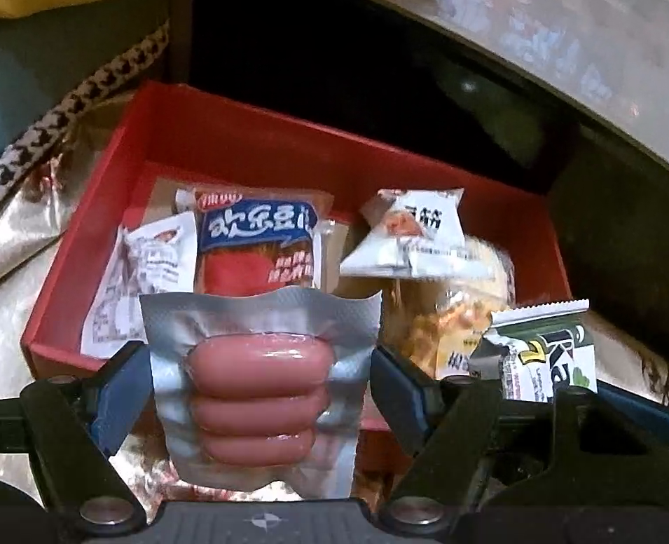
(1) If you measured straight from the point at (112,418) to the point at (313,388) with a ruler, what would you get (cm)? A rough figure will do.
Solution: It's about 6 centimeters.
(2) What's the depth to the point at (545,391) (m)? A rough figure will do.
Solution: Looks like 0.16 meters.
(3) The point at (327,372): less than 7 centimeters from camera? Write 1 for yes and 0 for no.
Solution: 0
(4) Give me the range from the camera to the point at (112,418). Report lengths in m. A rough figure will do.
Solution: 0.10 meters or so.
